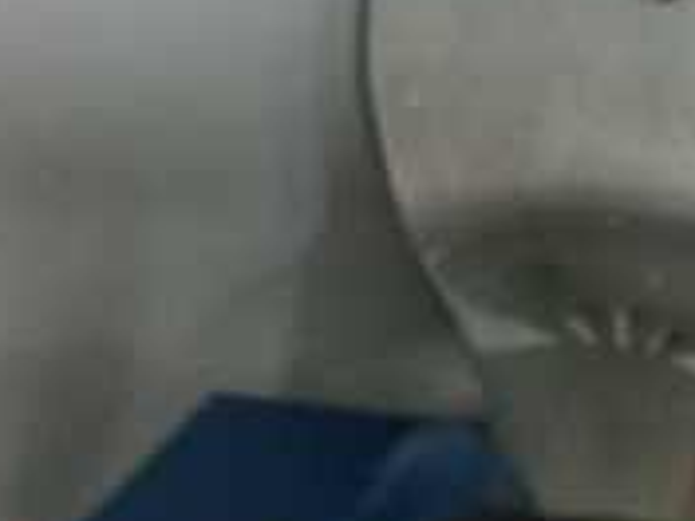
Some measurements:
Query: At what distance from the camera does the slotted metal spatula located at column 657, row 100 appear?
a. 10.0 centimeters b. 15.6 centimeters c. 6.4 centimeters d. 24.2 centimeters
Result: a
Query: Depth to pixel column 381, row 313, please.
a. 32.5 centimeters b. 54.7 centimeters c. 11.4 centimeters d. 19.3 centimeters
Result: c
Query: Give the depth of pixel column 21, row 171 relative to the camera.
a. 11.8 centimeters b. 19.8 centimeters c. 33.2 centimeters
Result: a
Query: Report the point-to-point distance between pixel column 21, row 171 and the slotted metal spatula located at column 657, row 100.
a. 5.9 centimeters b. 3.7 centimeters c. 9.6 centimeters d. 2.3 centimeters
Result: a
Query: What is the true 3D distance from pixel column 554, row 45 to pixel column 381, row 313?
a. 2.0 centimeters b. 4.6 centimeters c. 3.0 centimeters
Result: c
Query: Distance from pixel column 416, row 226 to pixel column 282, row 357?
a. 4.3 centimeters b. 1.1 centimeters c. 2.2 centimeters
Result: c
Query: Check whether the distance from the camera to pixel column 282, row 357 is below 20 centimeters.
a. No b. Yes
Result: b
